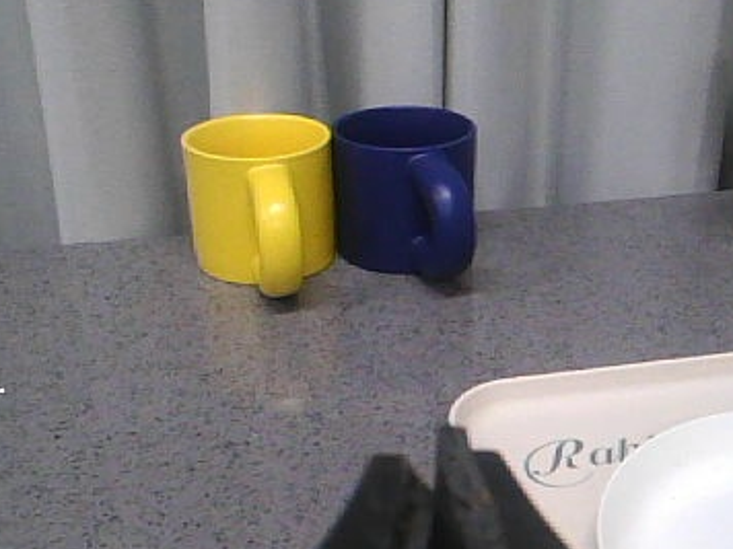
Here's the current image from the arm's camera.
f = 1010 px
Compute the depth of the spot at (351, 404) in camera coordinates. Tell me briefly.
Somewhere near 19.2 in.
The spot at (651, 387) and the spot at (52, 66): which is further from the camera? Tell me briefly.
The spot at (52, 66) is deeper.
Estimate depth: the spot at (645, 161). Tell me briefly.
Roughly 27.5 in.
